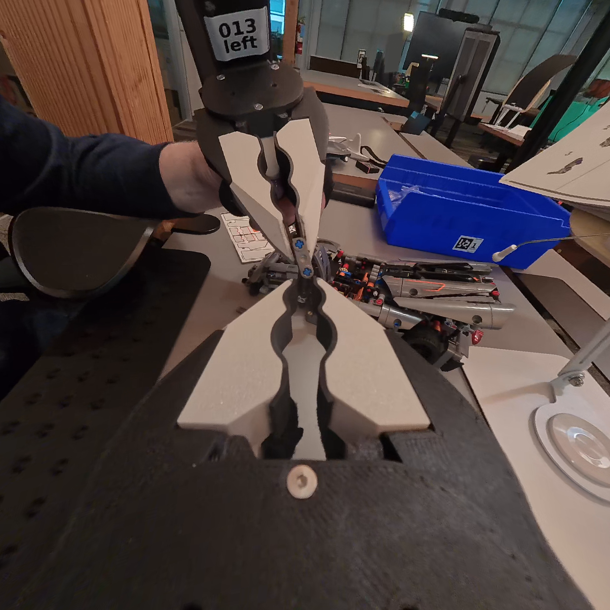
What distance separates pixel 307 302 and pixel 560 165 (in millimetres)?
306

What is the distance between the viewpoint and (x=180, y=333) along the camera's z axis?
0.282 m

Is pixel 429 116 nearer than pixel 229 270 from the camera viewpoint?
No

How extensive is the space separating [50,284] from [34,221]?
64mm

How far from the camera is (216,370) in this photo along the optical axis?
7.7 cm

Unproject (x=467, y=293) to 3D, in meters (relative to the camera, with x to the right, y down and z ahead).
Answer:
(0.162, -0.011, 0.256)

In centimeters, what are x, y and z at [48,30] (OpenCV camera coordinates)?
(-39.1, -41.8, 39.0)

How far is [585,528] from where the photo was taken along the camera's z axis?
20.1 cm

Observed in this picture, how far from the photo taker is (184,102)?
11.443 ft

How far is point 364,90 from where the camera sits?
60.85 inches

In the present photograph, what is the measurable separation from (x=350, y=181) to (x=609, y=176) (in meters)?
0.471

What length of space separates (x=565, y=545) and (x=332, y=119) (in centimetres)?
134.3

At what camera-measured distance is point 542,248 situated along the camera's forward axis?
439 mm

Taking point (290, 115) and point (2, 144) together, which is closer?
point (290, 115)

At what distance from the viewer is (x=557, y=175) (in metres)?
0.260

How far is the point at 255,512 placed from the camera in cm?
4.5

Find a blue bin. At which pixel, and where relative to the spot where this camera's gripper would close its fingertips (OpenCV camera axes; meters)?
(462,211), offset (0.251, -0.135, 0.256)

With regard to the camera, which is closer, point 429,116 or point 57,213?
point 57,213

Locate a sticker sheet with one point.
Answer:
(244, 237)
